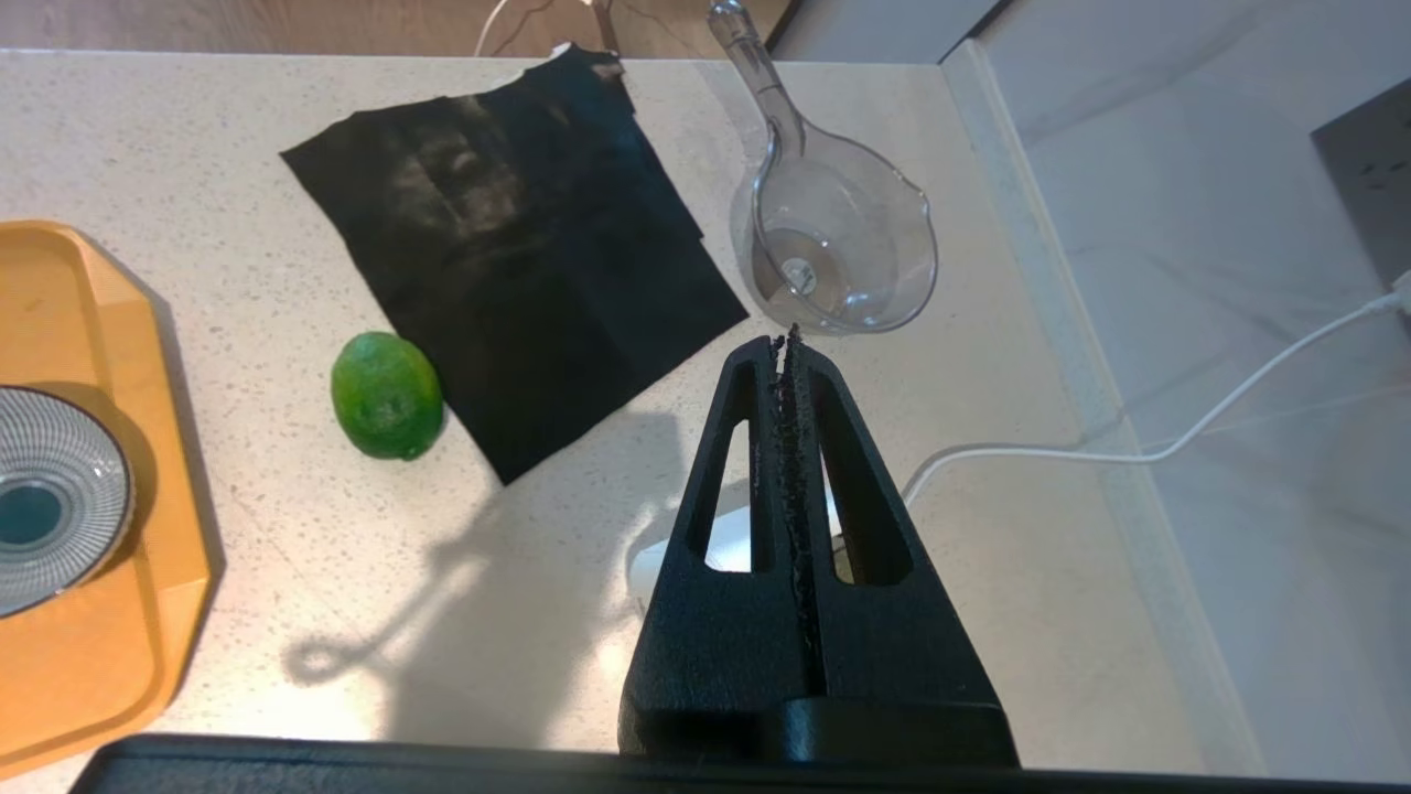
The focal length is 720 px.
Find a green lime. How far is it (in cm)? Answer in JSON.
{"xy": [385, 394], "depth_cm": 41.4}
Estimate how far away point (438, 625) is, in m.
0.436
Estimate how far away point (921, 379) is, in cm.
66.4
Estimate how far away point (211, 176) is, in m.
0.450
